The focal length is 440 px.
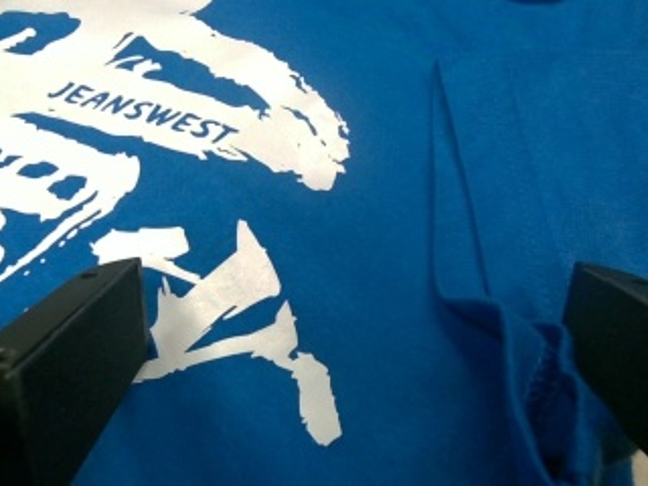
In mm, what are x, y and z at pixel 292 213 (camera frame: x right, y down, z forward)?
(-7, -6, 95)

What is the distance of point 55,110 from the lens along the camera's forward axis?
107 millimetres

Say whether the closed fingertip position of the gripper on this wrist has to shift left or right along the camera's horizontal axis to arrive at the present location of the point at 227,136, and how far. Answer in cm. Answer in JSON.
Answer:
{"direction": "left", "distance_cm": 2.7}

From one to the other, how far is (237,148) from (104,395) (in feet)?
0.194

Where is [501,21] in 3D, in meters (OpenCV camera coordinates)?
(0.054, -0.068, 0.136)

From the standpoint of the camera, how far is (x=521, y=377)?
79 millimetres

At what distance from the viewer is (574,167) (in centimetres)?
10.3

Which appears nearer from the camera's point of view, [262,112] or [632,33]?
[262,112]

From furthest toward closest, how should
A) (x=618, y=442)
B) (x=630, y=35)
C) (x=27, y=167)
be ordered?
(x=630, y=35)
(x=27, y=167)
(x=618, y=442)

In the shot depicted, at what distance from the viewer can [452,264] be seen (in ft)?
0.300

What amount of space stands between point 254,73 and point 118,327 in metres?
0.076

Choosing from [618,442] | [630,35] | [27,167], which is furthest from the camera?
[630,35]

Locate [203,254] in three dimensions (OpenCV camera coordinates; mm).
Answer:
(-25, 2, 90)

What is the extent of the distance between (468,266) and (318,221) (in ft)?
0.106

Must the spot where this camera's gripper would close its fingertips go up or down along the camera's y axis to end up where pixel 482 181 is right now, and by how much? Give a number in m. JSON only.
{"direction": "up", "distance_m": 0.020}

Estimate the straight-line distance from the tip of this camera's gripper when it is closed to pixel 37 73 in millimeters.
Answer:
96

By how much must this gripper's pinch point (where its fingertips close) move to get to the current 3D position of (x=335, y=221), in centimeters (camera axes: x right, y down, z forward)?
(-0.2, -1.1, -1.8)

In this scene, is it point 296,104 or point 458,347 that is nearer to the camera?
point 458,347

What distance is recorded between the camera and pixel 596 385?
0.251 ft

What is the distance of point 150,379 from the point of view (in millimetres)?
79

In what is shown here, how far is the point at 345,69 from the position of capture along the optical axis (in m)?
0.119

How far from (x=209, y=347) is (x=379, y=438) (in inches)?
1.37

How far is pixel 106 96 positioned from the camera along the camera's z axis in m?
0.110

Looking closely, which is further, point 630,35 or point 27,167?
point 630,35

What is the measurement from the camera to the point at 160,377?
0.261ft

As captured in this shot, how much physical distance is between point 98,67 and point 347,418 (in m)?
0.109

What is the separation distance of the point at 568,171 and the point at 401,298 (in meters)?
0.051
